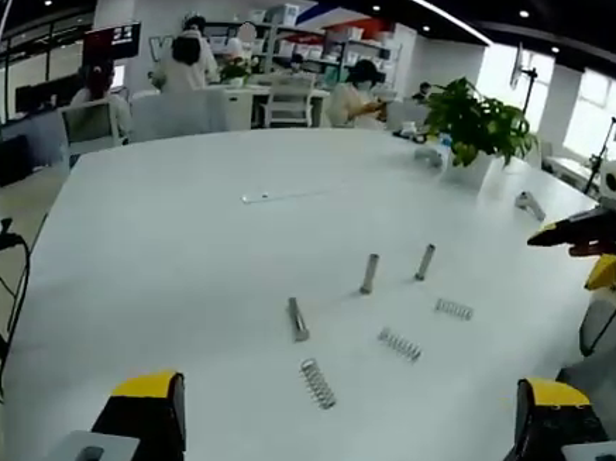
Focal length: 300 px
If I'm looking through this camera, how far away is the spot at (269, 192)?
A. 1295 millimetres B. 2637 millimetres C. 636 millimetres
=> C
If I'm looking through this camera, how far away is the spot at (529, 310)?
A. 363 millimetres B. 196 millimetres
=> A
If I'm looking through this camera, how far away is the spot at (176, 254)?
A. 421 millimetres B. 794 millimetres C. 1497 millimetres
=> A
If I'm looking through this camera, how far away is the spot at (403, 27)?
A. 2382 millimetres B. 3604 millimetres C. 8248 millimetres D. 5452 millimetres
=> D
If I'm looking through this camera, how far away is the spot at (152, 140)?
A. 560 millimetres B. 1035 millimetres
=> B
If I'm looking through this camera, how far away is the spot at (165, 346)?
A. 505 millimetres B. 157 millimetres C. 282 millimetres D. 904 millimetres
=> C
